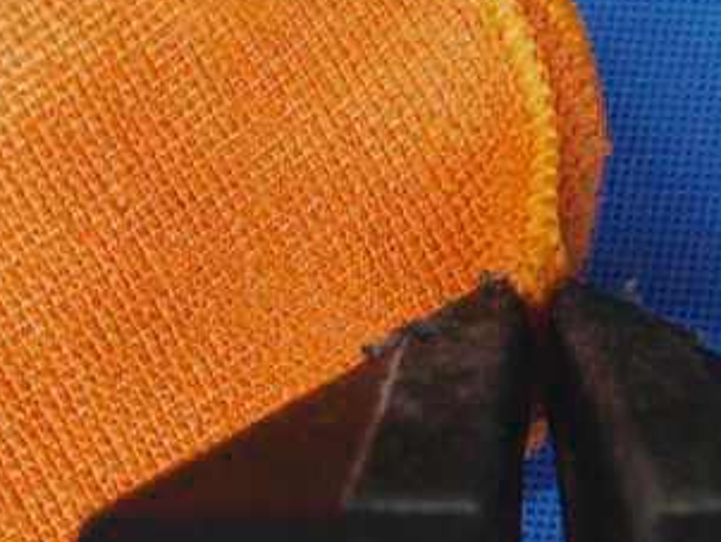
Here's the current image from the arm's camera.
Query: What distance separates the spot at pixel [151, 366] from the camera?
Result: Around 0.183 m.
Query: What distance separates the spot at pixel [20, 249] from the camera?
Result: Around 0.185 m.
Query: What distance separates the spot at pixel [25, 342] from the camera?
Result: Around 0.184 m.
Query: What distance separates the spot at pixel [237, 304] from the camera?
Result: Around 0.183 m.
Query: What distance separates the spot at pixel [25, 323] from the camera?
Result: Around 0.184 m.
Query: What distance separates the spot at pixel [347, 125] from the camera?
Result: Around 0.182 m.
Query: Depth estimate for the spot at pixel [63, 349], please.
Result: Around 0.184 m.
